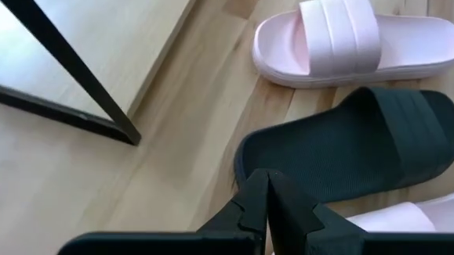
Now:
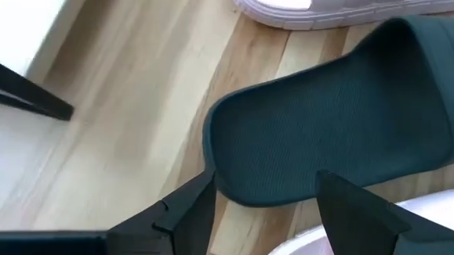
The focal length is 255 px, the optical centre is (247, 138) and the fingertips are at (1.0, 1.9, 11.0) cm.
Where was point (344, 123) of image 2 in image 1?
[333, 155]
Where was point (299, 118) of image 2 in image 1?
[302, 150]
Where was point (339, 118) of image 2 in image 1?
[329, 151]
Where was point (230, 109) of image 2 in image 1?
[255, 141]
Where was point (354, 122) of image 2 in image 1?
[339, 154]
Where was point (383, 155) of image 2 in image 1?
[360, 177]
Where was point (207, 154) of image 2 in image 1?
[239, 171]
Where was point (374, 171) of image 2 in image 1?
[352, 189]
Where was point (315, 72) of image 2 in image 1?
[312, 119]
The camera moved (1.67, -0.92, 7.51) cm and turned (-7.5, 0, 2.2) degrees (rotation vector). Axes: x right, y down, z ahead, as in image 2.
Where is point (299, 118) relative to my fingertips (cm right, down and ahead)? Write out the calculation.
Match in image 1: (302, 150)
Lens distortion: small
Without the rotation = (302, 150) rotated by (7.5, 0, -2.2) degrees = (302, 114)
Disparity in y = 114 - 118 = -4 px, too small to triangulate
Estimated depth ≈ 16.6 cm
Right of the camera = (x - centre x) · depth / focal length = (299 - 247) · 16.6 / 255 = 3.4 cm
Down from the camera = (y - centre y) · depth / focal length = (118 - 138) · 16.6 / 255 = -1.3 cm
From the fingertips = (right, down, depth) - fingertips = (3.4, -1.3, 16.6) - (1.0, 1.9, 11.0) = (2.4, -3.2, 5.6) cm
Would the fingertips close on that exact spot? no
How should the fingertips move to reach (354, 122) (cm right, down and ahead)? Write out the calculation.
Match in image 1: (339, 154)
Lens distortion: small
Without the rotation = (339, 154) rotated by (7.5, 0, -2.2) degrees = (339, 117)
Disparity in x = 339 - 354 = -15 px
Pixels from centre = 339 - 247 = 92 px
Depth = (focal length · move right - pixels from centre · move ahead) / disparity = (255 · 1.67 - 92 · 7.51) / (-15) = (425.85 - 690.92) / (-15) = -265.07 / (-15) = 17.7 cm
Right of the camera = (x - centre x) · depth / focal length = (354 - 247) · 17.7 / 255 = 7.4 cm
Down from the camera = (y - centre y) · depth / focal length = (122 - 138) · 17.7 / 255 = -1.1 cm
From the fingertips = (right, down, depth) - fingertips = (7.4, -1.1, 17.7) - (1.0, 1.9, 11.0) = (6.4, -3.0, 6.7) cm
Would the fingertips close on that exact spot? no
